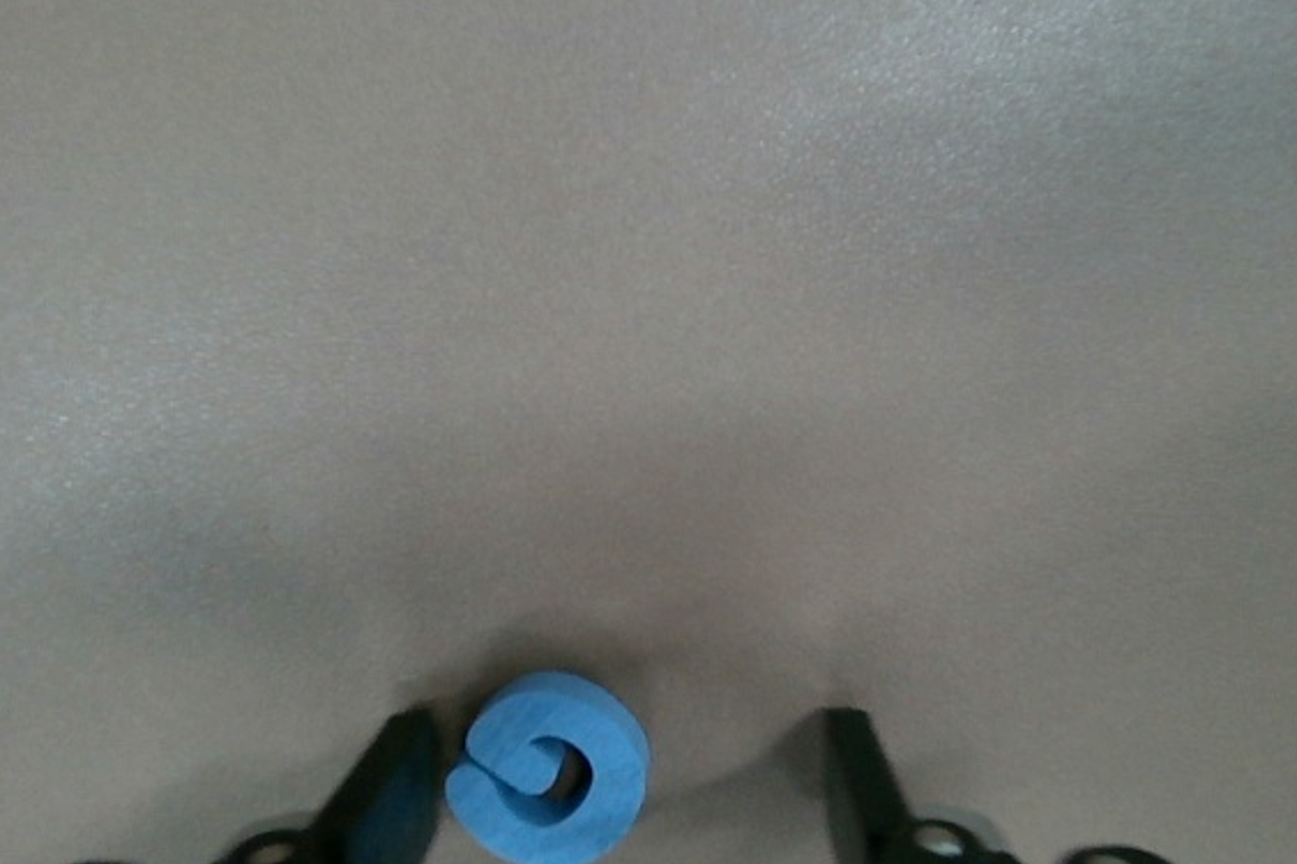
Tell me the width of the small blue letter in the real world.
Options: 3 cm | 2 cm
3 cm
